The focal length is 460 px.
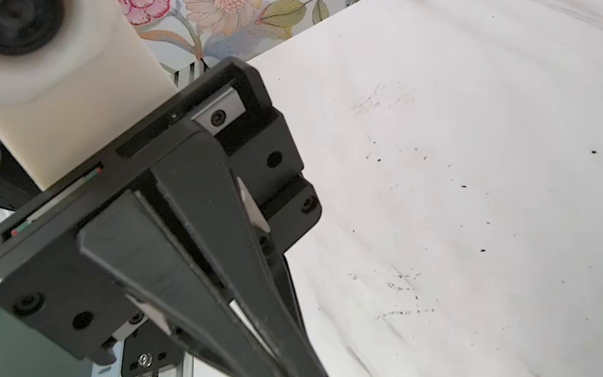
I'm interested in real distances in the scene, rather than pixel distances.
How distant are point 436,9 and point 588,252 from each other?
0.296 meters

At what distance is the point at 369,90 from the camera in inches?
19.68

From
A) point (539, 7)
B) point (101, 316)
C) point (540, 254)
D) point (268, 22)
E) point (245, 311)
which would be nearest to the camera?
point (245, 311)

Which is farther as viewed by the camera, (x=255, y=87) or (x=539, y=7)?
(x=539, y=7)

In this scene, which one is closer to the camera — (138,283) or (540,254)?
(138,283)

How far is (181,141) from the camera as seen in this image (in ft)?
0.447

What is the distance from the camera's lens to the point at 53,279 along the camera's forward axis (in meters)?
0.134

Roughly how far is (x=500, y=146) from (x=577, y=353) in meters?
0.163

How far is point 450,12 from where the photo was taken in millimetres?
498

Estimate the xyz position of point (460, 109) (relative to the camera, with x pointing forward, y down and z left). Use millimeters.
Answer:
(435, -72, -151)

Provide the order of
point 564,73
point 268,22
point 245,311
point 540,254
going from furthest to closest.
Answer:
point 268,22 → point 564,73 → point 540,254 → point 245,311

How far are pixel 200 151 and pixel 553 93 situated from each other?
36.9 cm

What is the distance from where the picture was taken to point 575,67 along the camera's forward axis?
40.0cm

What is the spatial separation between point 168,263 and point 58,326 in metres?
0.051

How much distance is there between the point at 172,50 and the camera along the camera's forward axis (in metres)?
0.676

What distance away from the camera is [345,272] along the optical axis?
16.23 inches

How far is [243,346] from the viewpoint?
0.363 feet

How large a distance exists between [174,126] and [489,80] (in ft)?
1.224

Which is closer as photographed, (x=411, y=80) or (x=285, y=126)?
(x=285, y=126)

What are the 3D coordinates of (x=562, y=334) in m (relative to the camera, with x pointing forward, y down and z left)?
(0.317, 0.091, -0.176)

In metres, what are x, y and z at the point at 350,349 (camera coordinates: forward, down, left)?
(0.380, 0.119, -0.039)

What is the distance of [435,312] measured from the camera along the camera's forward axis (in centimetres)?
36.1

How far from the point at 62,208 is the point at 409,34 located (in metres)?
0.455
